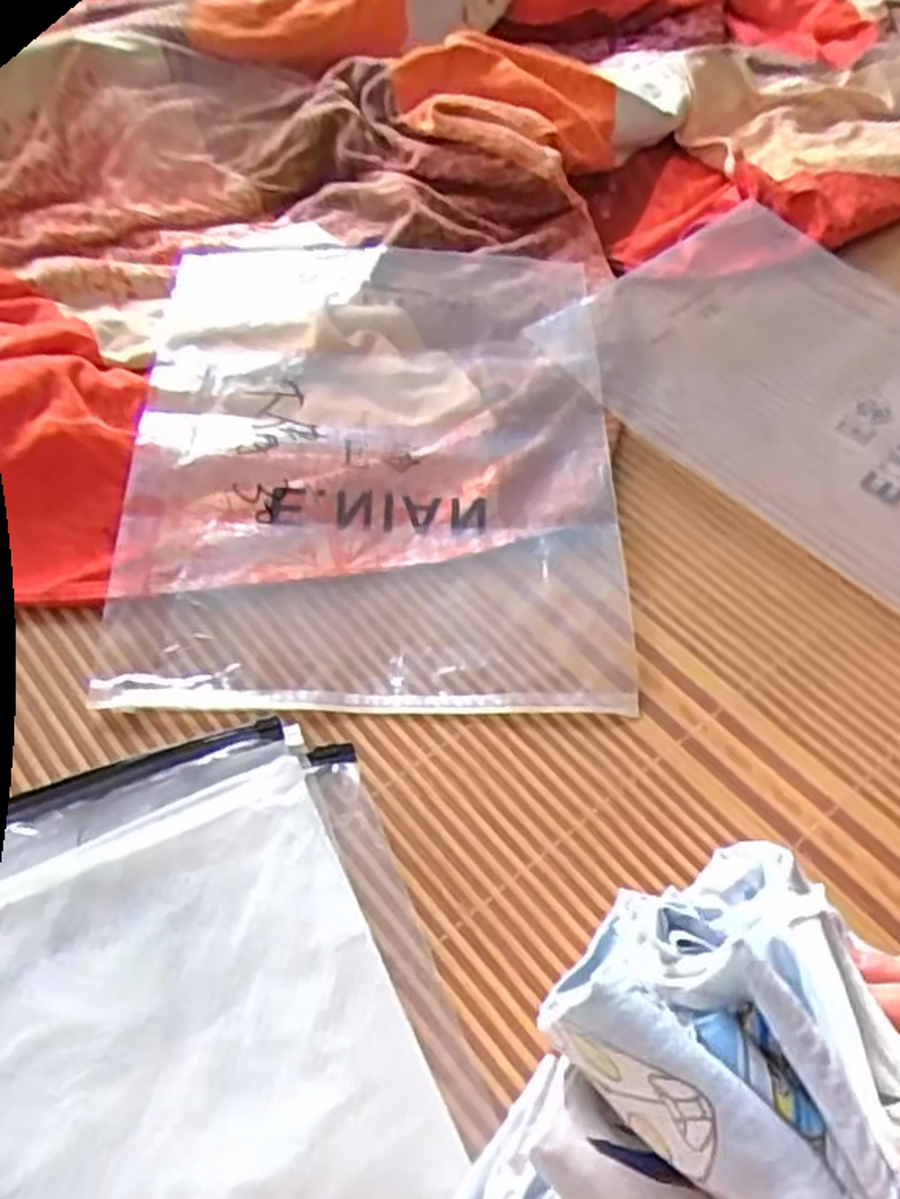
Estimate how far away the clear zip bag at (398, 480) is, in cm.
62.5
